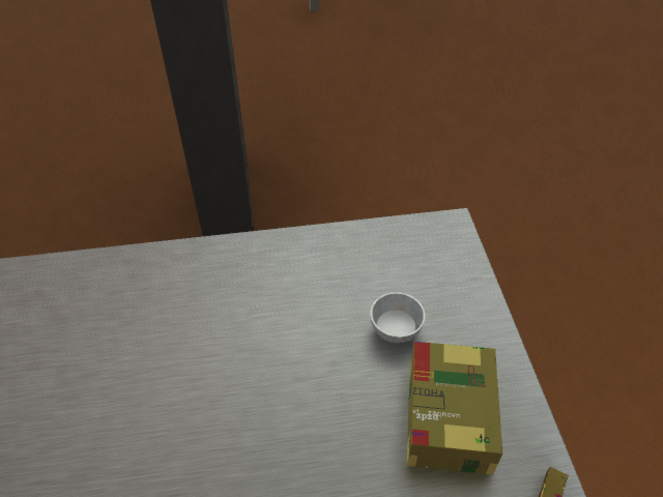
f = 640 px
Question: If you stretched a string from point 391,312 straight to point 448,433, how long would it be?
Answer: 258 millimeters.

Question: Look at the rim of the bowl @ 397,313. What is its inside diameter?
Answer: 82 millimeters.

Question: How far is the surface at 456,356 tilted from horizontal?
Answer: 0°.

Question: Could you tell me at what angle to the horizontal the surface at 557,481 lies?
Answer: 0°.

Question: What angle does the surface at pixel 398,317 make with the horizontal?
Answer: 0°.

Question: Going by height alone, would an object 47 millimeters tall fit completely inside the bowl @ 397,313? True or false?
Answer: False.

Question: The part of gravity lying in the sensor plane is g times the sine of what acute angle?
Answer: 42°.

